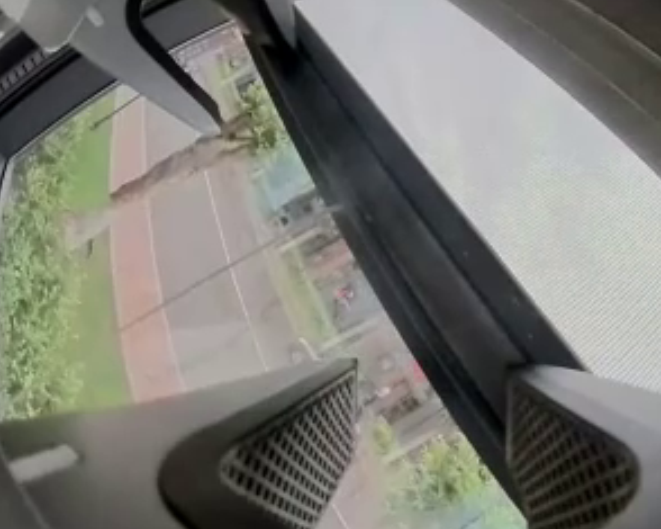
camera to the surface at column 169, row 82 distance pls
Report lengths in centimeters. Round it. Number only. 15
How far from the camera would you say the surface at column 313, row 433 is? Report lengths in centimeters. Round it. Number only. 10
Compare the depth of the surface at column 257, row 10 and the surface at column 324, row 379. Which is farther? surface at column 257, row 10
